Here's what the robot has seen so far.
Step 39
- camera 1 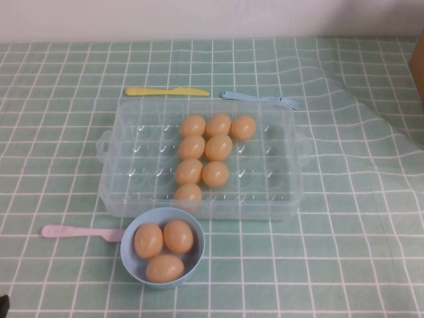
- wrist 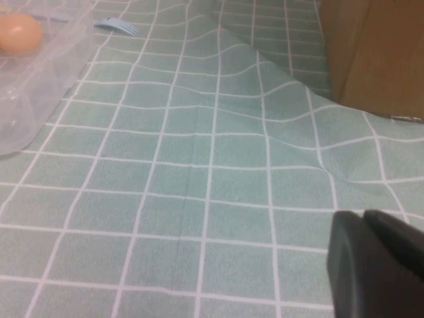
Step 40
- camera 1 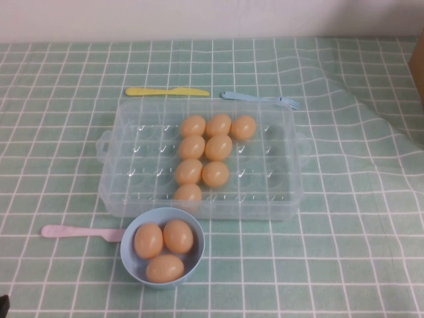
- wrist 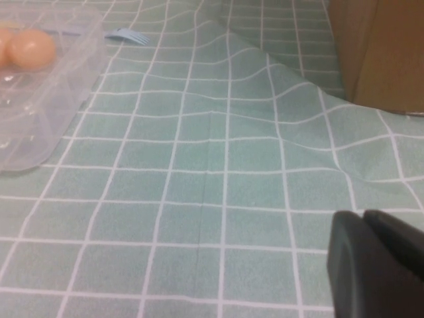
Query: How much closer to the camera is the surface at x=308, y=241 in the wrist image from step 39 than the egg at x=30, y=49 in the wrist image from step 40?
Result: 0.15 metres
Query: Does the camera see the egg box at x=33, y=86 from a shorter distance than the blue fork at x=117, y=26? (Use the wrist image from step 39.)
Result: yes
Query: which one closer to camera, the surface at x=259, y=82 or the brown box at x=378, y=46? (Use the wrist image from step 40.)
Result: the brown box at x=378, y=46
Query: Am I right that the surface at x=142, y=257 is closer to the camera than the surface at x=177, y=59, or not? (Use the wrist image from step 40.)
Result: yes
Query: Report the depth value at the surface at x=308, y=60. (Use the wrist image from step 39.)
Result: about 0.47 metres
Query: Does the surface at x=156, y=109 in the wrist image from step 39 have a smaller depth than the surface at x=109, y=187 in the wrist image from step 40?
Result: no
